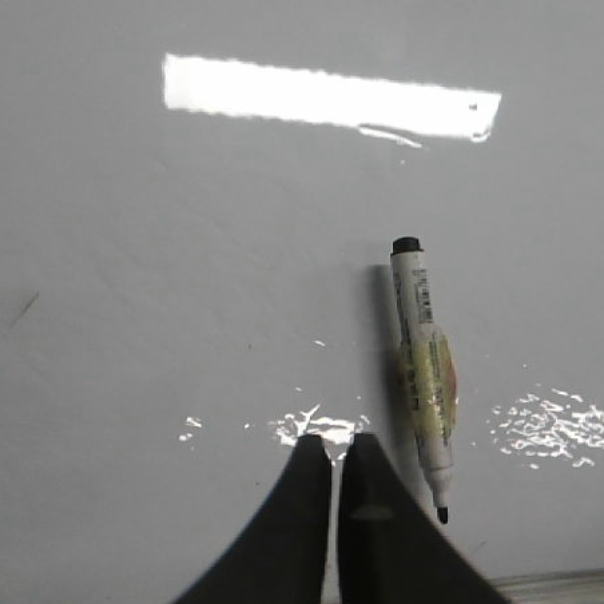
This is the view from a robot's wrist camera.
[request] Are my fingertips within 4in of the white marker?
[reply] No
